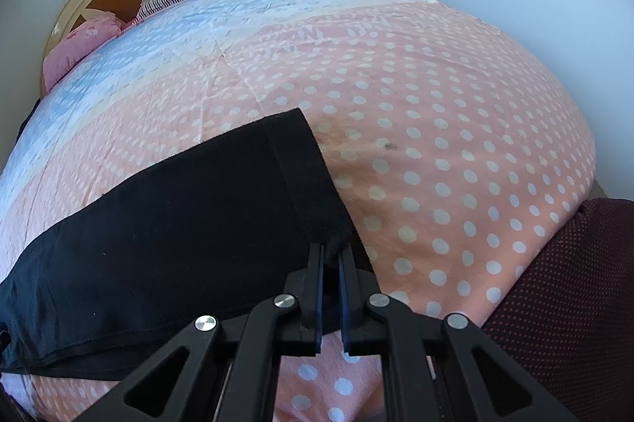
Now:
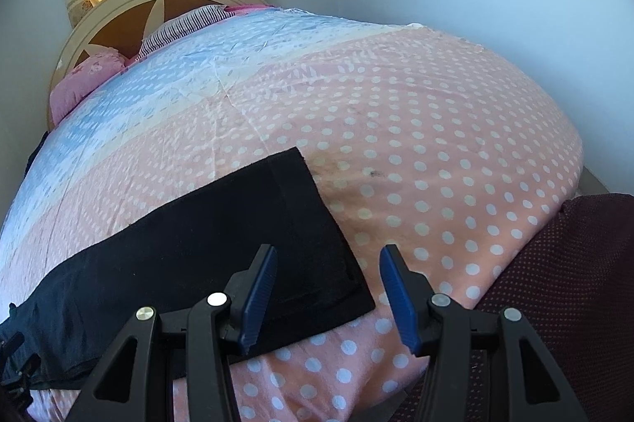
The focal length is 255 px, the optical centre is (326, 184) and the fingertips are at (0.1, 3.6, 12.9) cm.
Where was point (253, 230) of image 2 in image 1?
[241, 207]
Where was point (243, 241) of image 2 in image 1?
[229, 221]
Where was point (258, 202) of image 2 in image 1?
[248, 171]
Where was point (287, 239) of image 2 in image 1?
[285, 221]
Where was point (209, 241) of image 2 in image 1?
[188, 218]
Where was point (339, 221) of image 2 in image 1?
[346, 201]
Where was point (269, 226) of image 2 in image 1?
[262, 203]
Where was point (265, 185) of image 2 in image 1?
[257, 151]
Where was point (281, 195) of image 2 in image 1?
[276, 164]
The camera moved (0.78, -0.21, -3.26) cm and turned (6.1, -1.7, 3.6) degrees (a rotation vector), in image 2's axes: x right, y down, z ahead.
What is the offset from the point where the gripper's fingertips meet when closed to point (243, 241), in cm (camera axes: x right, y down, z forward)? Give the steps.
In image 1: (229, 221)
Lens distortion: too large to triangulate
Depth by eye ~ 16.2 cm
Right of the camera ~ -5.6 cm
Down from the camera ~ 3.8 cm
From the fingertips = (right, down, depth) - fingertips = (-5.6, 3.8, 16.2) - (0.1, 3.6, 12.9) = (-5.7, 0.2, 3.3) cm
Would closing now pinch that exact spot? no
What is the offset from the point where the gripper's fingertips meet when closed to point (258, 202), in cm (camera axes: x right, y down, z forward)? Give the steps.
In image 1: (248, 171)
Lens distortion: small
Without the rotation = (248, 171) rotated by (-6.1, 1.7, -3.6) degrees = (256, 203)
Disparity in x = 256 - 258 = -2 px, too small to triangulate
Depth by eye ~ 17.6 cm
Right of the camera = (x - centre x) * depth / focal length = (258 - 326) * 17.6 / 255 = -4.7 cm
Down from the camera = (y - centre y) * depth / focal length = (202 - 184) * 17.6 / 255 = 1.2 cm
From the fingertips = (right, down, depth) - fingertips = (-4.7, 1.2, 17.6) - (0.1, 3.6, 12.9) = (-4.8, -2.4, 4.7) cm
Would closing now pinch that exact spot? no
